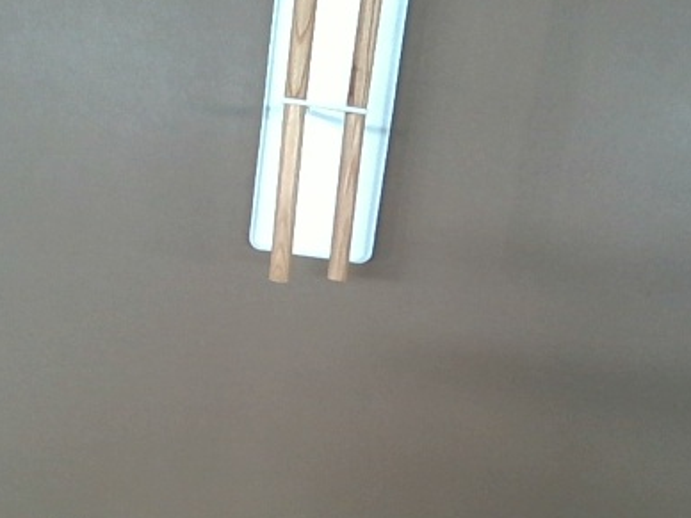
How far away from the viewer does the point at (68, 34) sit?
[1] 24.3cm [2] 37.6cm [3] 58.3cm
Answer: [3]
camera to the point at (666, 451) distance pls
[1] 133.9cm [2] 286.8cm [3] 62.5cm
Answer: [3]
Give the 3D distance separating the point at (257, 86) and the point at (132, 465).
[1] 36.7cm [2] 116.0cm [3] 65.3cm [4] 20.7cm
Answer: [1]
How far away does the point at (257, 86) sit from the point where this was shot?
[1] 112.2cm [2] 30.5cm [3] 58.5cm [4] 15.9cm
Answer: [3]
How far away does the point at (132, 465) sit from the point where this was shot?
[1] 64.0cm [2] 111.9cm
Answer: [1]
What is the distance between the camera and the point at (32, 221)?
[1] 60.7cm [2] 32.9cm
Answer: [1]
